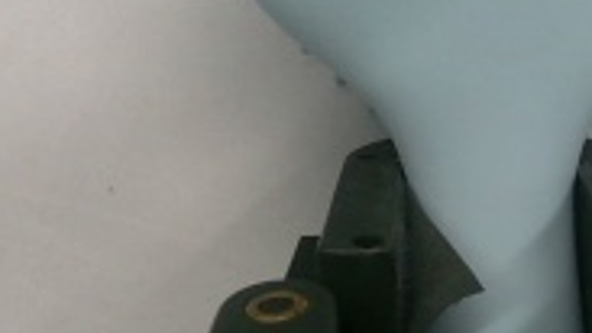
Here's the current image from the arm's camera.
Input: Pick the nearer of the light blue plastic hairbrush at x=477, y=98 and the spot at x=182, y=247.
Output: The light blue plastic hairbrush at x=477, y=98
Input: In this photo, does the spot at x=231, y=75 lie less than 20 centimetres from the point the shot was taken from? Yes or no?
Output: Yes
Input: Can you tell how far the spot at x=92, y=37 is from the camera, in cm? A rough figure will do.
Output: 14 centimetres
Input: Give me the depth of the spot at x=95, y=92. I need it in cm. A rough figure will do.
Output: 14 centimetres
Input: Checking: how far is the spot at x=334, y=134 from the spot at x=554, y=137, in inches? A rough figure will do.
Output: 2 inches
